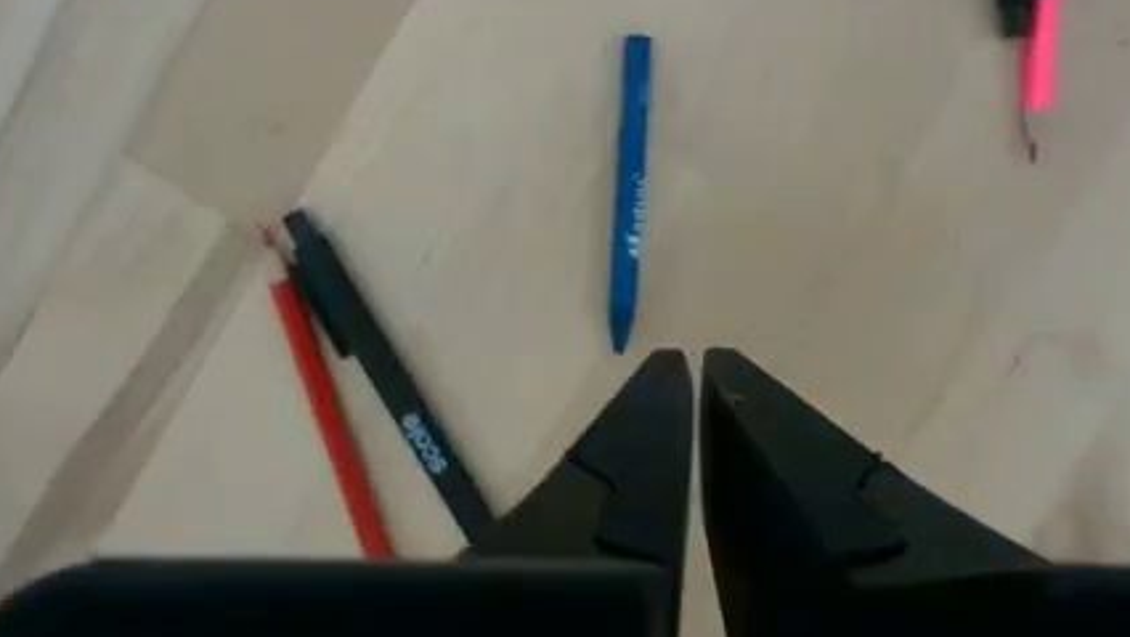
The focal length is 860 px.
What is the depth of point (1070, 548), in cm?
25.8
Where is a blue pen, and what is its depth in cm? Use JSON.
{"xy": [629, 184], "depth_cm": 24.0}
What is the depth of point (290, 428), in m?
0.244
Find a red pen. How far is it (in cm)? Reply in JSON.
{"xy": [324, 423], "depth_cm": 24.2}
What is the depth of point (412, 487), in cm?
24.7
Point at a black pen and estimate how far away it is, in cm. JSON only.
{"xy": [385, 367], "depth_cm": 24.0}
